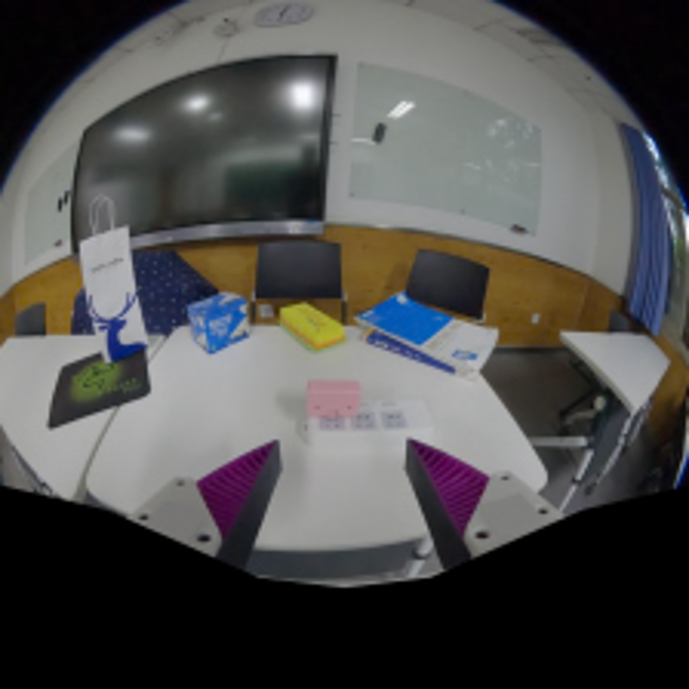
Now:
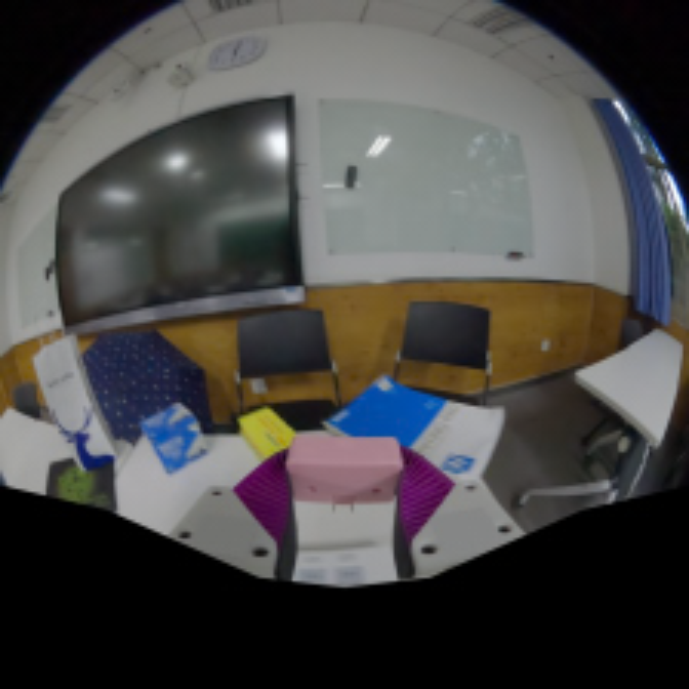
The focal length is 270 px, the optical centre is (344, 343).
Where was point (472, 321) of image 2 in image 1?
[472, 275]
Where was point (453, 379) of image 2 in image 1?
hidden
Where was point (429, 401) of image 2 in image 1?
[438, 315]
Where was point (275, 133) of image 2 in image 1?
[314, 86]
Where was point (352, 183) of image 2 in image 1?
[379, 138]
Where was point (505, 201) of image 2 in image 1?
[517, 180]
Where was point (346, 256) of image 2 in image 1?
[364, 201]
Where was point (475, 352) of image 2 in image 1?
[472, 302]
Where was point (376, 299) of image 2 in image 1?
[387, 244]
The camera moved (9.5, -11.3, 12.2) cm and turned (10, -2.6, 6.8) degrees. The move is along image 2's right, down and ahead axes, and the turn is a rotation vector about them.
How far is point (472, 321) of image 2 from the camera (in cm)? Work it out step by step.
Same point in image 1: (472, 275)
Lens distortion: too large to triangulate
Depth ≈ 118.7 cm
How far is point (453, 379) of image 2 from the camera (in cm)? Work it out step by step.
Same point in image 1: hidden, so can't triangulate
Depth ≈ 179.8 cm
